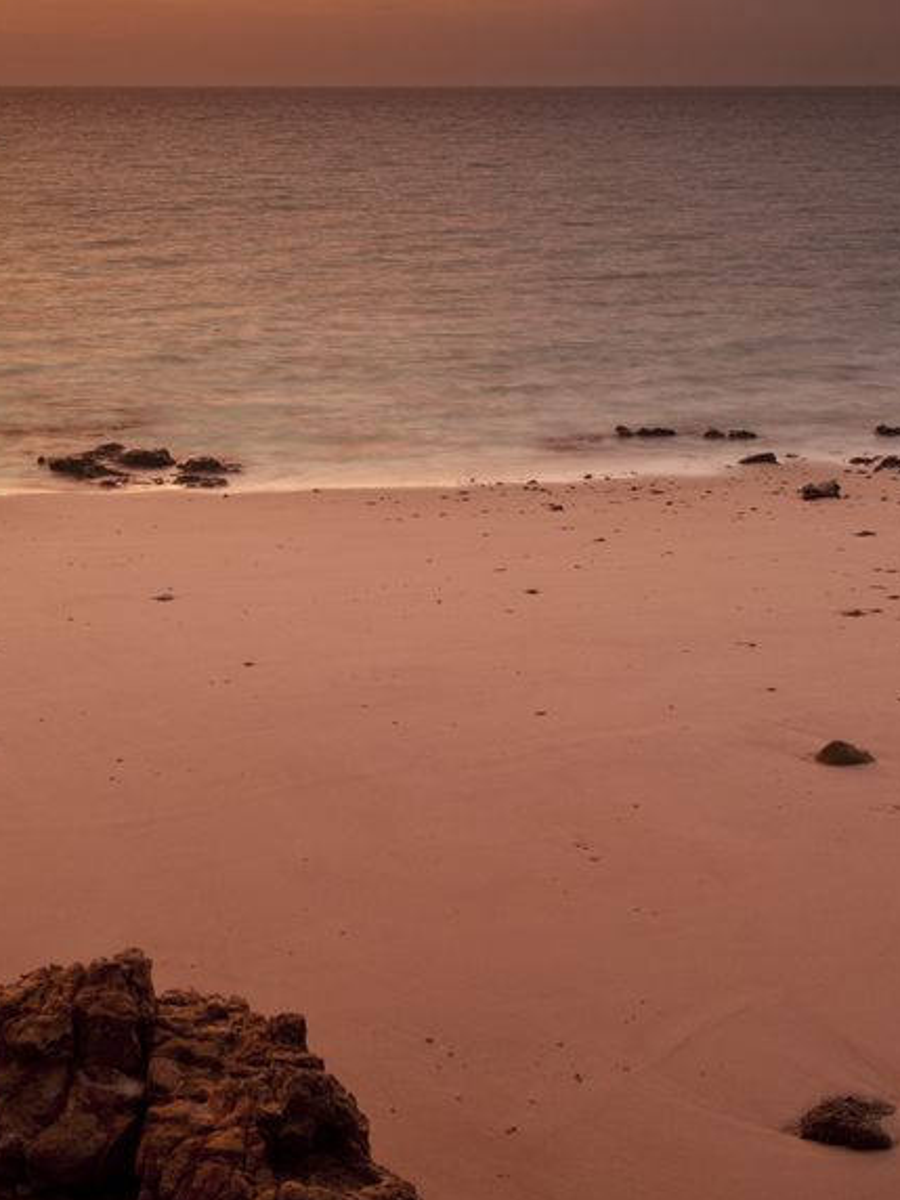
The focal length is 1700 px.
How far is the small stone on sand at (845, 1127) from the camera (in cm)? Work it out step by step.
Edges: (796, 1119), (896, 1136)
True span ≈ 34.1 cm
Apparent span = √((896 − 796)² + (1136 − 1119)²) = 101 px
Distance = focal length × true span / apparent span = 1700 × 34.1 / 101 = 574.0 cm
